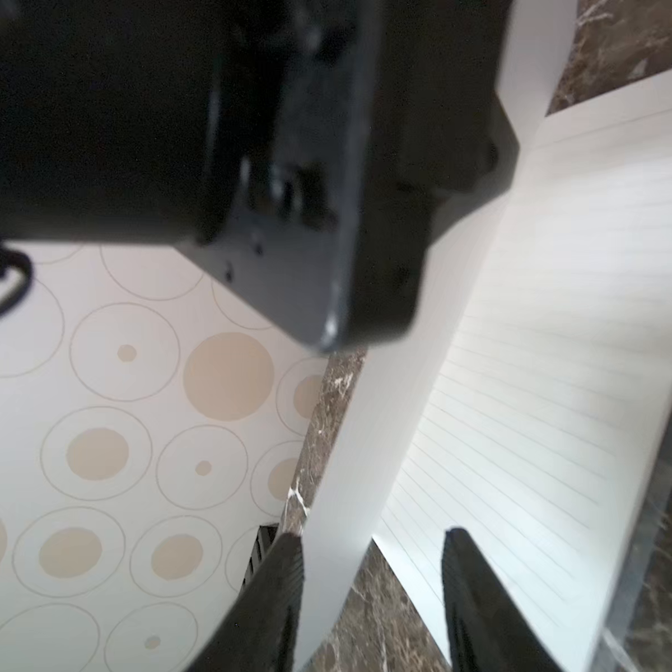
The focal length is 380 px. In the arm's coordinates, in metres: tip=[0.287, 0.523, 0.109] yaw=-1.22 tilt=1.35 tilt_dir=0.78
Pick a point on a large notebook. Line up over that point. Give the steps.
Large notebook: pixel (528, 460)
Where the gripper would land: (604, 570)
Gap right in the picture: about -0.020 m
Gap up in the picture: about 0.041 m
Picture right, in the arm's axes = (cos(yaw), sin(yaw)) = (cos(-1.22), sin(-1.22)) = (0.344, -0.939)
Picture up, in the arm's axes = (-sin(yaw), cos(yaw)) = (0.939, 0.344)
Move = gap right * picture right + gap up * picture up = -0.020 * (0.344, -0.939) + 0.041 * (0.939, 0.344) = (0.032, 0.033) m
New position = tip + move = (0.287, 0.523) + (0.032, 0.033) = (0.319, 0.556) m
Length of the move = sqrt(0.032^2 + 0.033^2) = 0.046 m
Lined up before the move (within 0.02 m)? 0.046 >= 0.02, so no
